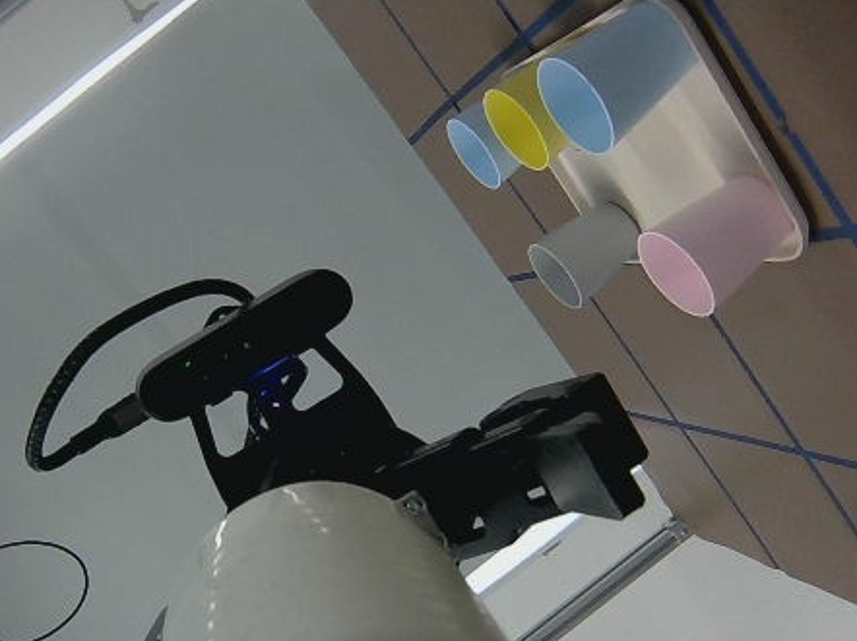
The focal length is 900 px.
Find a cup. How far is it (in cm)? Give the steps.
Position in the image: (710, 246)
Opposite edges: (690, 203), (744, 279)
Span in pixels = sqrt((744 - 690)^2 + (279 - 203)^2) = 93 px
Real span: about 6.6 cm
Distance from the camera = focal length * real span / span in pixels = 900 * 6.6 / 93 = 63.9 cm
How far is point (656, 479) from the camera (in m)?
1.276
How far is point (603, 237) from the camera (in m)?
0.826
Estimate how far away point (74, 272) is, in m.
2.284
